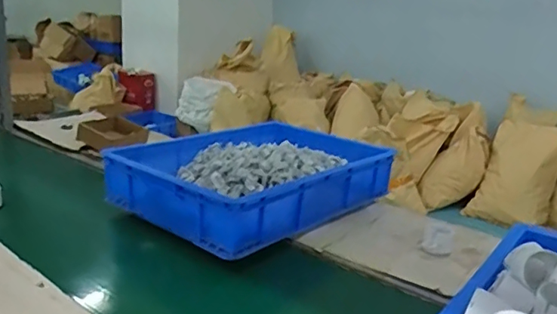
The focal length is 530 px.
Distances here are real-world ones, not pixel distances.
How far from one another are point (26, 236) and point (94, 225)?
0.469ft

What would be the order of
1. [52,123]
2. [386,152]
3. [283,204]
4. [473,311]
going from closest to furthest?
[473,311]
[283,204]
[386,152]
[52,123]

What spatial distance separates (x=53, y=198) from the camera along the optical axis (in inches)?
45.16

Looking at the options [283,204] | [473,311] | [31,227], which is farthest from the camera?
[31,227]

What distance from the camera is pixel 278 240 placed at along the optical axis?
41.30 inches

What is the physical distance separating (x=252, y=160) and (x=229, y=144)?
201 mm

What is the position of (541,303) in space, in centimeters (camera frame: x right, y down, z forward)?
(31.3, 17.4, 63.1)

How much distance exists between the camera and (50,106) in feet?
6.102

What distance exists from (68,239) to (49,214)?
0.236ft

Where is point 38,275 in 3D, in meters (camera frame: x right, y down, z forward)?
(-0.405, 0.201, 0.896)

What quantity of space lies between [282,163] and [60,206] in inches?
19.25

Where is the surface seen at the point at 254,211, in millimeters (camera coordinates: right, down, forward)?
(-43, 99, 956)

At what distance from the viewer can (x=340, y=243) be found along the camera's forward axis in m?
1.075

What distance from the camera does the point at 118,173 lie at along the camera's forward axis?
1.074 metres

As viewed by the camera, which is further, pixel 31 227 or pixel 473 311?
pixel 31 227

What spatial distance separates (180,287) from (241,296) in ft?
0.484

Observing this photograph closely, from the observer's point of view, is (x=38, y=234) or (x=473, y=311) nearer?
(x=473, y=311)

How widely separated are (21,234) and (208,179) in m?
0.419

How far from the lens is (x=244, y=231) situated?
95.9 centimetres

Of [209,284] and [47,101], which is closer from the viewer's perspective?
[209,284]

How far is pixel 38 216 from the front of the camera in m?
1.142

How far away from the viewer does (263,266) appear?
1064 millimetres

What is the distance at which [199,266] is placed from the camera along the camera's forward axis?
1.113 metres
